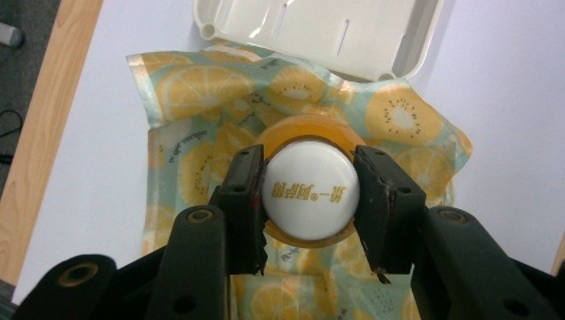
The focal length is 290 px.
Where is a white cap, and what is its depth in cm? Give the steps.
Location: (311, 183)
Opposite edges: (300, 239), (321, 142)
Span in the image = sqrt((321 - 300)^2 + (239 - 142)^2) = 99 px
Real span: about 3.2 cm
Distance = focal length * real span / span in the image = 290 * 3.2 / 99 = 9.4 cm
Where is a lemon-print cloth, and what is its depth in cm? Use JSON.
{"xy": [219, 92], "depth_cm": 15.7}
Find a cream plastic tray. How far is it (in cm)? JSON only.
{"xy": [364, 36], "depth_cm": 27.2}
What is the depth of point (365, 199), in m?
0.09
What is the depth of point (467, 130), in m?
0.26
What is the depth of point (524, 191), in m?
0.25
